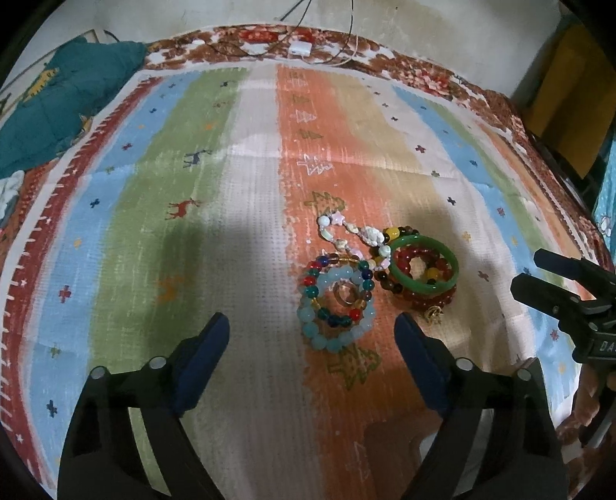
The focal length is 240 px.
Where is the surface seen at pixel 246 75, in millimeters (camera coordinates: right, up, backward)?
(-143, 393, -397)

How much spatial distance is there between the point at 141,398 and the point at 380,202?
265 millimetres

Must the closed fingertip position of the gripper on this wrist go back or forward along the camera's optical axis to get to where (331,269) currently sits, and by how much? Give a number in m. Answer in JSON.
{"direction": "forward", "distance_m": 0.066}

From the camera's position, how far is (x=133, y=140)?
0.249m

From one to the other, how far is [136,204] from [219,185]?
96 mm

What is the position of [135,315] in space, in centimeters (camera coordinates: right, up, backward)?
(-14.0, -4.9, -14.4)

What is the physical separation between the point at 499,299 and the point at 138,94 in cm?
75.5

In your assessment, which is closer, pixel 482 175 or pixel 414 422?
pixel 414 422

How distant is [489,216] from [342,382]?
331 millimetres

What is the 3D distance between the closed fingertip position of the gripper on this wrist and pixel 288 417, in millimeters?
78

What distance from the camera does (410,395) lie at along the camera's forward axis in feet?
0.510

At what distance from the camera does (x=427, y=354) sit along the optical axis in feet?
0.253

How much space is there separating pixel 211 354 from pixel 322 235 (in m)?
0.151

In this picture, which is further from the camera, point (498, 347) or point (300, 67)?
point (300, 67)

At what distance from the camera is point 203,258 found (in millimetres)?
183

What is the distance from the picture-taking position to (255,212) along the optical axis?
0.216 meters

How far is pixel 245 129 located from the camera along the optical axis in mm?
285

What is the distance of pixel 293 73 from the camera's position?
0.430m

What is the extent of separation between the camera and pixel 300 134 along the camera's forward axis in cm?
29.9

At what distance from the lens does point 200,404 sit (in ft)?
0.405

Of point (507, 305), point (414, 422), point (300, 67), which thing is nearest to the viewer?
point (414, 422)

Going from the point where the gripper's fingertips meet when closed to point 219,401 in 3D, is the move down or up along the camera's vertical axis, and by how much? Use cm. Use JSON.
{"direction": "down", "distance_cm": 6.5}

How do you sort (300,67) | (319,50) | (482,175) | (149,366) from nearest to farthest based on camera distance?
(149,366), (482,175), (300,67), (319,50)

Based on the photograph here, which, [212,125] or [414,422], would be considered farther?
[212,125]

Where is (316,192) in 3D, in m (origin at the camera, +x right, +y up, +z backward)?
(0.004, 0.065, -0.244)

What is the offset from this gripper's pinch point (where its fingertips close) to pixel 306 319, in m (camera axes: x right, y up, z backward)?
(-0.004, -0.015, -0.043)

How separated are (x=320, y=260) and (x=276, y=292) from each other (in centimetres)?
4.6
